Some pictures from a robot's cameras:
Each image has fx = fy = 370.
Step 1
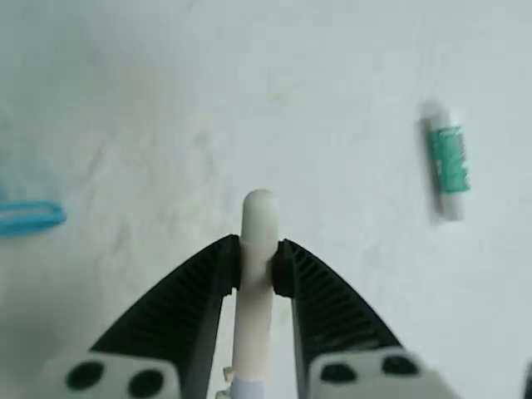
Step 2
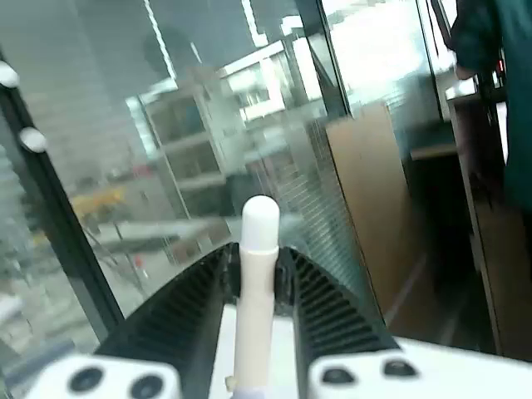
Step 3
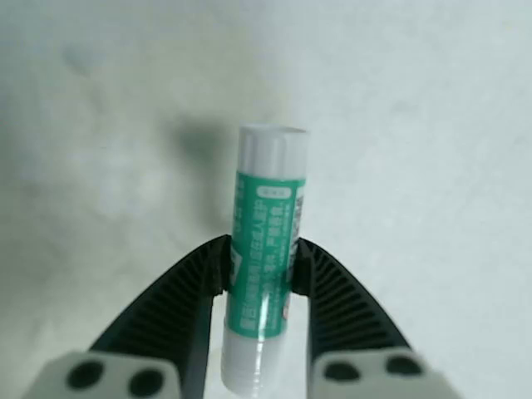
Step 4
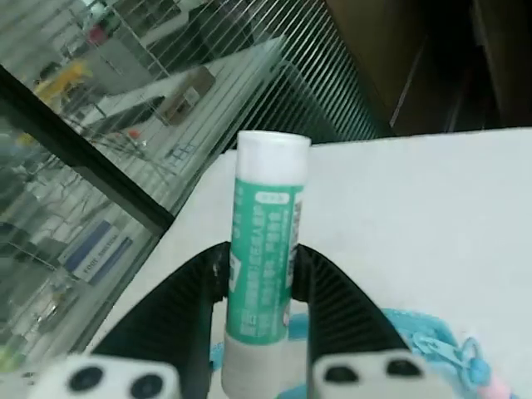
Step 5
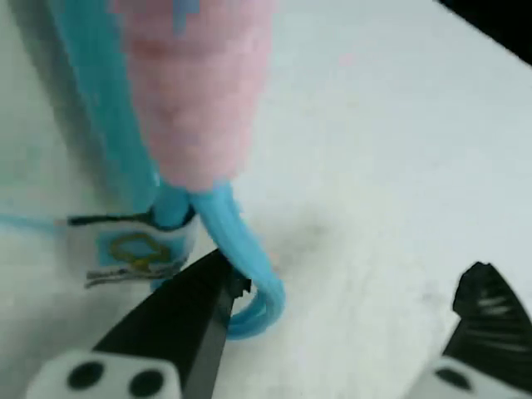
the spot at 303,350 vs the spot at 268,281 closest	the spot at 268,281
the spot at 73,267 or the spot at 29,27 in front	the spot at 73,267
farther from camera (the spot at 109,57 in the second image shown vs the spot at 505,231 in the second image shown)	the spot at 505,231 in the second image shown
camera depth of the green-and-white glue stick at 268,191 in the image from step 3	11.8 centimeters
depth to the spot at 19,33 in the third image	13.4 centimeters
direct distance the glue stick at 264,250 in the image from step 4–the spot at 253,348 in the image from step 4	3.7 centimeters
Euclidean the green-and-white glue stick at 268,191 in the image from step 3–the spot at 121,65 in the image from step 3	7.6 centimeters
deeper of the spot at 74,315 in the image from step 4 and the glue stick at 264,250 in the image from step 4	the spot at 74,315 in the image from step 4
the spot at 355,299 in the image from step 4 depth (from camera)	10.4 centimeters
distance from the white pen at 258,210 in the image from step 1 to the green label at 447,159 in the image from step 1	20.0 centimeters
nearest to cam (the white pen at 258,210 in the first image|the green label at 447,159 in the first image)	the white pen
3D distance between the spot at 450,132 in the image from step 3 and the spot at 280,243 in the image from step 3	9.1 centimeters
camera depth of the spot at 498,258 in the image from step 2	121.1 centimeters
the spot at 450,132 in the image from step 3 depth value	15.9 centimeters
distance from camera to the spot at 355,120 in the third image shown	15.4 centimeters
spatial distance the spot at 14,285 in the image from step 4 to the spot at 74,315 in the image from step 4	11.3 centimeters
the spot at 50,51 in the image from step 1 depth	25.3 centimeters
